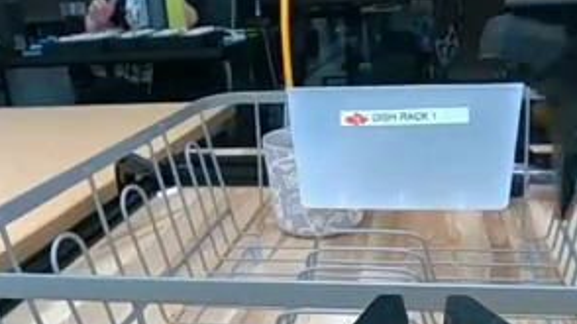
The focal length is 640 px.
[request] Estimate the distance between the camera and the spot at (28,87). Use a full sentence.
[reply] The depth of the spot at (28,87) is 7.9 ft.
[request] Estimate the distance between the camera and the rack located at (362,252). Use a full sentence.
[reply] The depth of the rack located at (362,252) is 1.9 ft.
[request] Estimate the distance between the camera and the spot at (495,273). Use a full sentence.
[reply] The depth of the spot at (495,273) is 1.7 ft.
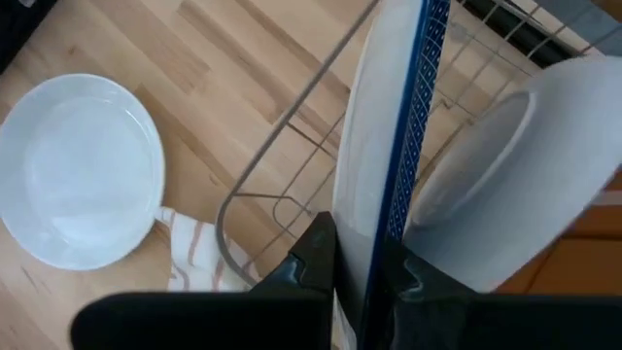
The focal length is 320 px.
[request] Estimate the distance between the camera and the spot at (502,25). Use a full sentence.
[reply] The depth of the spot at (502,25) is 1.0 ft.
[request] Estimate the distance between the camera and the spot at (433,99). Use a full sentence.
[reply] The depth of the spot at (433,99) is 1.1 ft.
[request] Estimate the distance between the camera and the spot at (61,276). Use a full sentence.
[reply] The depth of the spot at (61,276) is 1.3 ft.
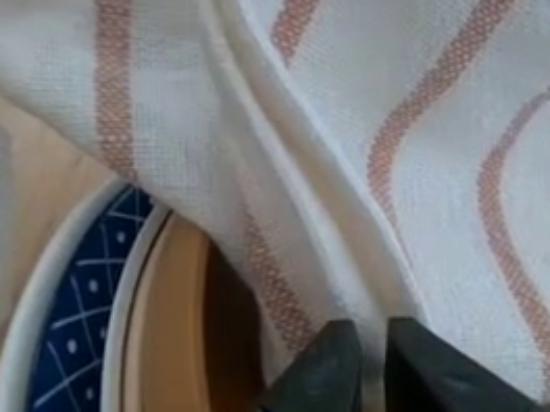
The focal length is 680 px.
[request] Estimate the distance between the camera and the dark blue patterned plate located at (61,381). Use a full sentence.
[reply] The depth of the dark blue patterned plate located at (61,381) is 0.5 ft.
[request] Estimate the distance between the camera and the tan plate located at (190,354). Use a full sentence.
[reply] The depth of the tan plate located at (190,354) is 0.4 ft.
[request] Estimate the distance between the camera and the spot at (528,53). Use a full sentence.
[reply] The depth of the spot at (528,53) is 0.5 ft.
